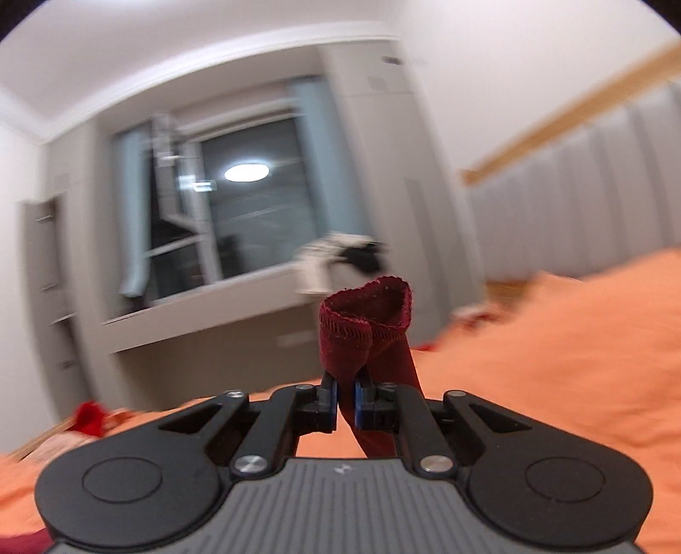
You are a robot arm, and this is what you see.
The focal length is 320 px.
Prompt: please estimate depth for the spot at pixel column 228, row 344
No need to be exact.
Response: 2.2 meters

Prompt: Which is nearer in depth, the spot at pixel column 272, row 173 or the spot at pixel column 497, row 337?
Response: the spot at pixel column 497, row 337

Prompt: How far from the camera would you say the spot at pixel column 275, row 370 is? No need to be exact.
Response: 2.3 meters

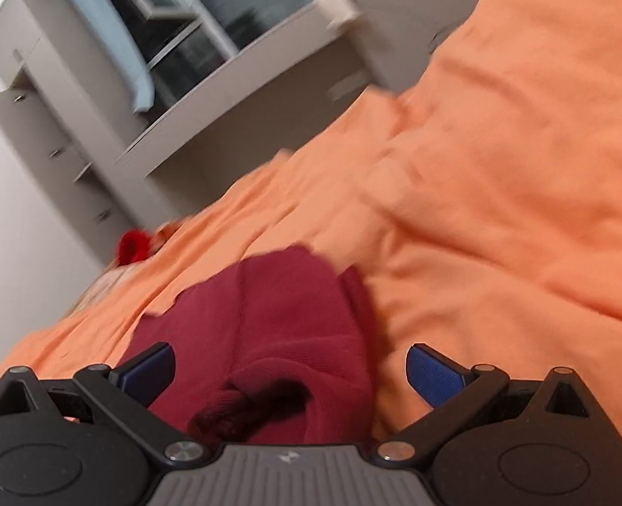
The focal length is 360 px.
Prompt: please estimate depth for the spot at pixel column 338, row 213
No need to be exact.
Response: 0.3 meters

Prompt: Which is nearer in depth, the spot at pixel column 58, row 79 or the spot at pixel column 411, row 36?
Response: the spot at pixel column 411, row 36

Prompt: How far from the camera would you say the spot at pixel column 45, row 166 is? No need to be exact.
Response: 1.9 meters

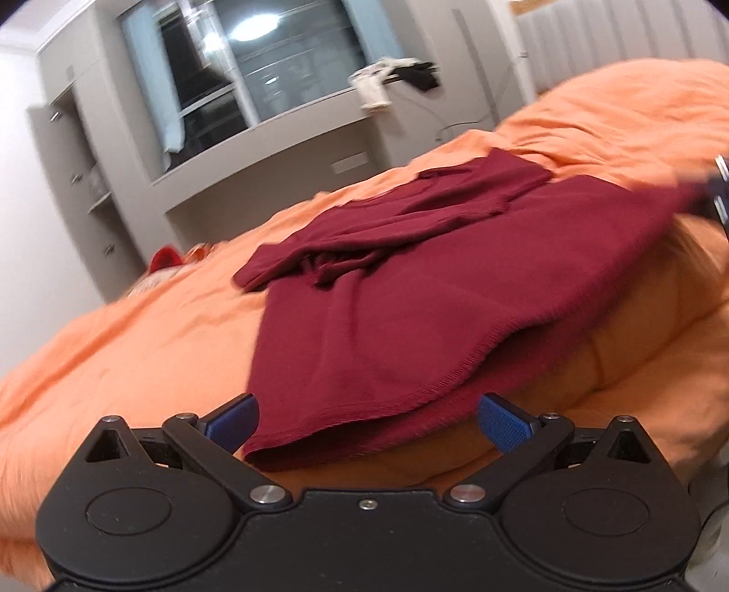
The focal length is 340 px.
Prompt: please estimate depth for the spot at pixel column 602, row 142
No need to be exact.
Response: 0.5 meters

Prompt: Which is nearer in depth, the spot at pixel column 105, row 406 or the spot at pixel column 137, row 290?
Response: the spot at pixel column 105, row 406

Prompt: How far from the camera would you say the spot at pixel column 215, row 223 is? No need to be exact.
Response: 2.3 meters

